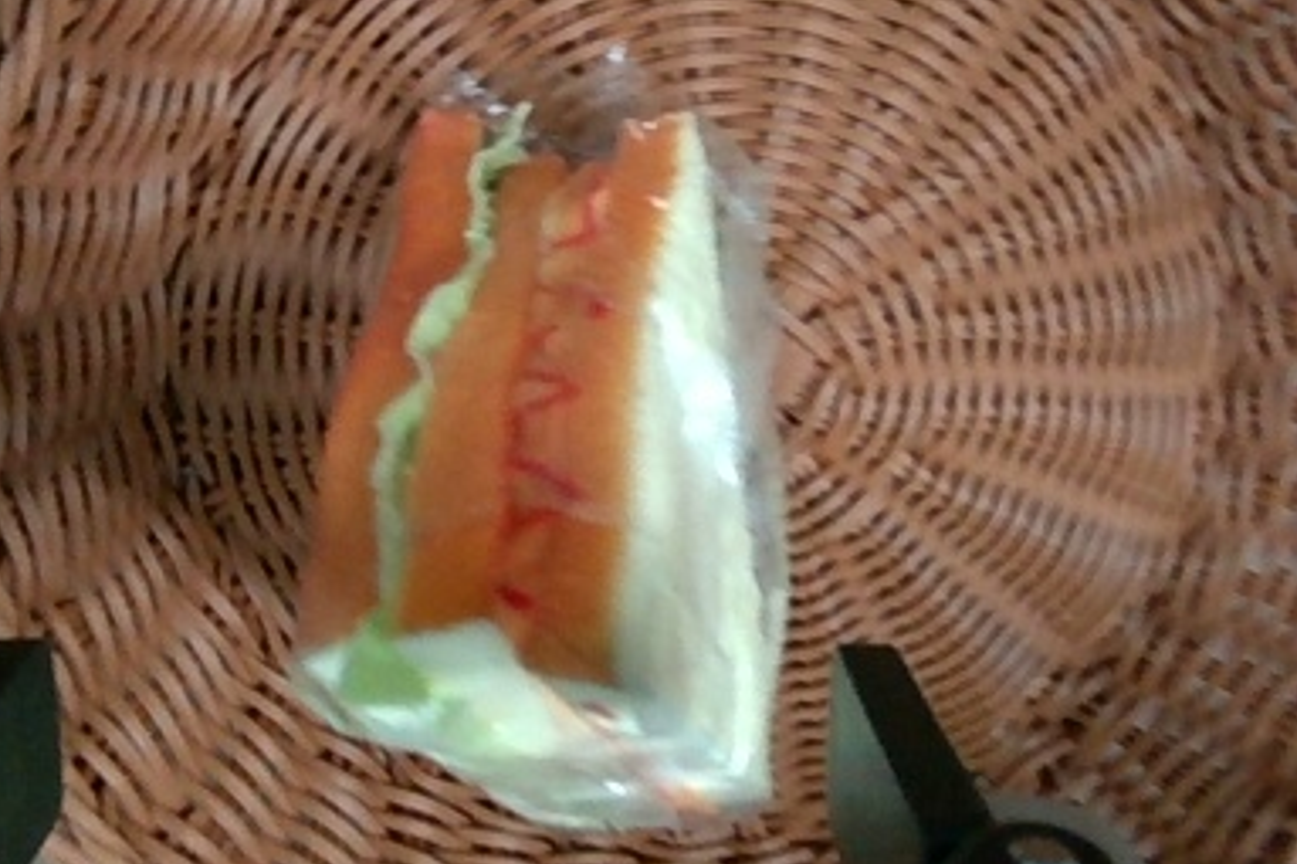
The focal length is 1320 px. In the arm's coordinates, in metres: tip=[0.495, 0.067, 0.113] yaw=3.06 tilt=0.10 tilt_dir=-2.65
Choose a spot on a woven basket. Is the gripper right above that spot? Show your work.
Woven basket: pixel (1102, 18)
Where the gripper would land: (453, 669)
Error right in the image: about 0.130 m
Error up in the image: about 0.085 m
Image right, in the arm's axes = (cos(yaw), sin(yaw)) = (cos(3.06), sin(3.06)) = (-0.997, 0.082)
Image up, in the arm's axes = (-sin(yaw), cos(yaw)) = (-0.082, -0.997)
Move = error right * image right + error up * image up = 0.130 * (-0.997, 0.082) + 0.085 * (-0.082, -0.997) = (-0.137, -0.074) m
New position = tip + move = (0.495, 0.067) + (-0.137, -0.074) = (0.358, -0.007) m
Length of the move = sqrt((-0.137)^2 + (-0.074)^2) = 0.156 m
Lined up (within 0.02 m)? 0.156 >= 0.02, so no
